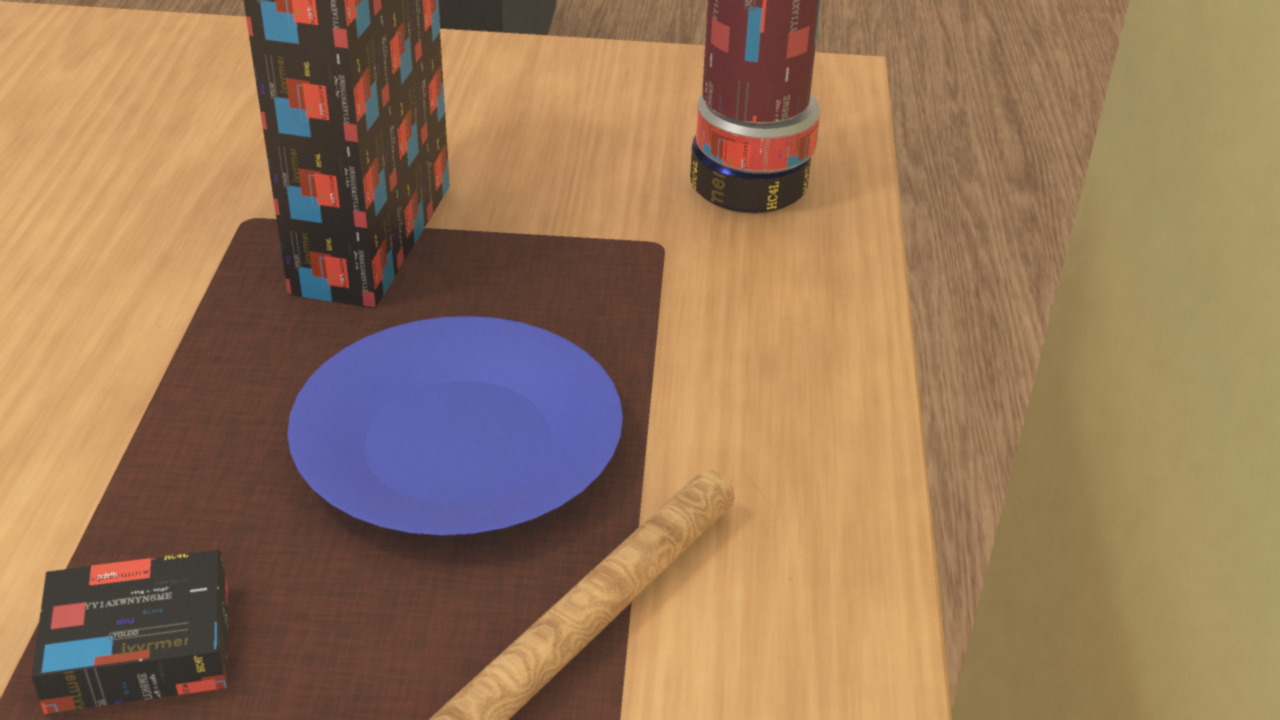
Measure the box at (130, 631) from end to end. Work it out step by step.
Real size ≈ 8.6 cm
Edge pixels: (36, 643), (226, 619)
Size in pixels = √((226 - 36)² + (643 - 619)²) = 192 px
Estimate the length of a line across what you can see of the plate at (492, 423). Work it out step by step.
Real size ≈ 18.5 cm
Edge pixels: (288, 433), (622, 417)
Size in pixels = √((622 - 288)² + (433 - 417)²) = 334 px
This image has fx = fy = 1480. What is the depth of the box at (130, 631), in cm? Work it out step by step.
Distance from the camera = focal length × real size / size in pixels = 1480 × 8.6 / 192 = 66.3 cm
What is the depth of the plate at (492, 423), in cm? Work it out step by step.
Distance from the camera = focal length × real size / size in pixels = 1480 × 18.5 / 334 = 82.0 cm
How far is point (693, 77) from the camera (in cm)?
119.5
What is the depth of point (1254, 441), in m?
0.85
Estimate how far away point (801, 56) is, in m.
0.97
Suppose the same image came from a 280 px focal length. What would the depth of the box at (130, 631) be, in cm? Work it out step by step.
Distance from the camera = focal length × real size / size in pixels = 280 × 8.6 / 192 = 12.5 cm
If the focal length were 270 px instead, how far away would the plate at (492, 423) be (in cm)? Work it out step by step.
Distance from the camera = focal length × real size / size in pixels = 270 × 18.5 / 334 = 15.0 cm
